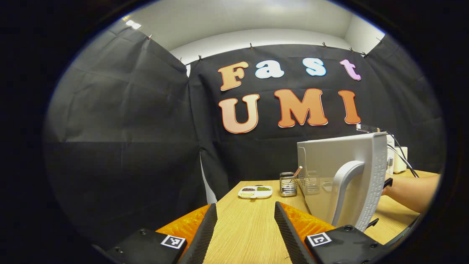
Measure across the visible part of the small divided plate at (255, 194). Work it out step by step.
True size ≈ 16.1 cm
Opposite edges: (238, 192), (272, 192)
Apparent size = 272 − 238 = 34 px
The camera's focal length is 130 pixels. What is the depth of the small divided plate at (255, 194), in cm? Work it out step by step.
Distance = focal length × true size ÷ apparent size = 130 × 16.1 ÷ 34 = 61.6 cm
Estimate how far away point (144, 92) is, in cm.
59.3
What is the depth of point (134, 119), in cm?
52.5
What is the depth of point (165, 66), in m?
0.771
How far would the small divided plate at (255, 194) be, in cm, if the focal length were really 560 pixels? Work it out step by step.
Distance = focal length × true size ÷ apparent size = 560 × 16.1 ÷ 34 = 265.2 cm
